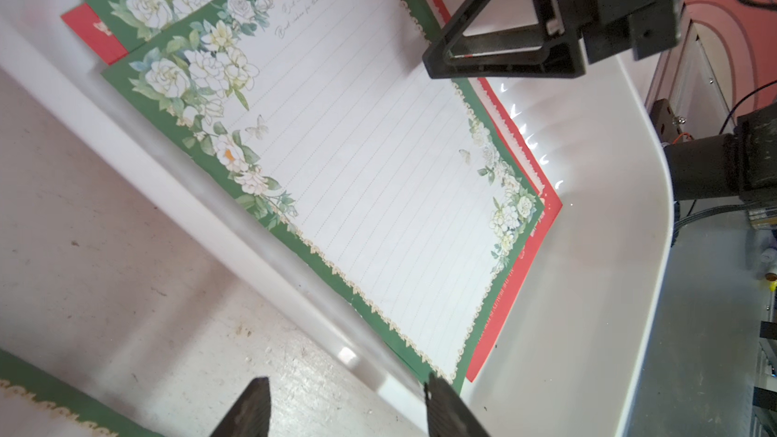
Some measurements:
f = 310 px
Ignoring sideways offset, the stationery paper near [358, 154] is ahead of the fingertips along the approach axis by 12.4 cm.
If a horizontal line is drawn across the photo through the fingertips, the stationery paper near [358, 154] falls above it.
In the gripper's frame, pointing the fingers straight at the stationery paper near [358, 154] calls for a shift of 0.7 cm to the right and 3.6 cm up.
